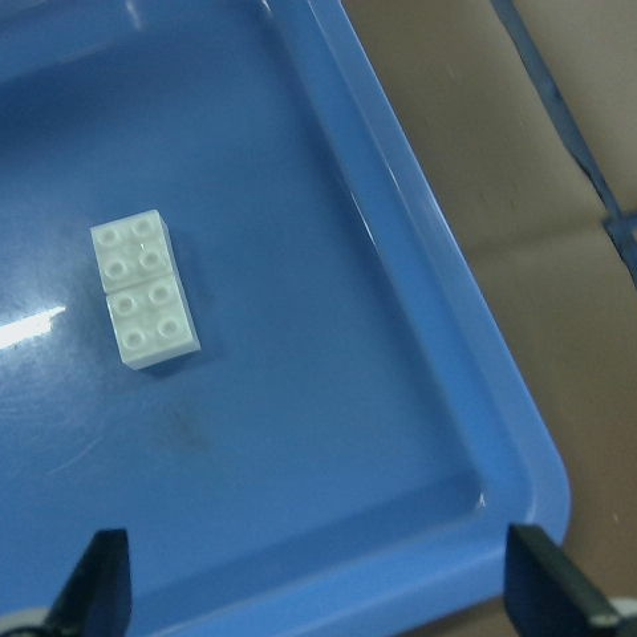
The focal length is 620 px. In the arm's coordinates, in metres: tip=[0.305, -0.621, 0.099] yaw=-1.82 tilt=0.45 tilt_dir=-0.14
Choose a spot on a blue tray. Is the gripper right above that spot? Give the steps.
Blue tray: pixel (320, 474)
Going straight down, the gripper lands at: (313, 537)
Offset right in the image ≈ 0.004 m
Offset up in the image ≈ 0.025 m
Image right, in the arm's axes = (cos(yaw), sin(yaw)) = (cos(-1.82), sin(-1.82)) = (-0.247, -0.969)
Image up, in the arm's axes = (-sin(yaw), cos(yaw)) = (0.969, -0.247)
Move = offset right · image right + offset up · image up = 0.004 · (-0.247, -0.969) + 0.025 · (0.969, -0.247) = (0.023, -0.010) m
Goal = tip + move = (0.305, -0.621) + (0.023, -0.010) = (0.328, -0.631) m
Distance to move = √(0.023² + (-0.010)²) = 0.025 m
Lined up (within 0.02 m)? 0.025 ≥ 0.02, so no
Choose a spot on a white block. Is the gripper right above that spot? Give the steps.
White block: pixel (140, 278)
Going straight down, the gripper lands at: (313, 537)
Offset right in the image ≈ -0.071 m
Offset up in the image ≈ 0.109 m
Image right, in the arm's axes = (cos(yaw), sin(yaw)) = (cos(-1.82), sin(-1.82)) = (-0.247, -0.969)
Image up, in the arm's axes = (-sin(yaw), cos(yaw)) = (0.969, -0.247)
Move = offset right · image right + offset up · image up = -0.071 · (-0.247, -0.969) + 0.109 · (0.969, -0.247) = (0.123, 0.042) m
Goal = tip + move = (0.305, -0.621) + (0.123, 0.042) = (0.428, -0.579) m
Distance to move = √(0.123² + 0.042²) = 0.130 m
Lined up (within 0.02 m)? 0.130 ≥ 0.02, so no
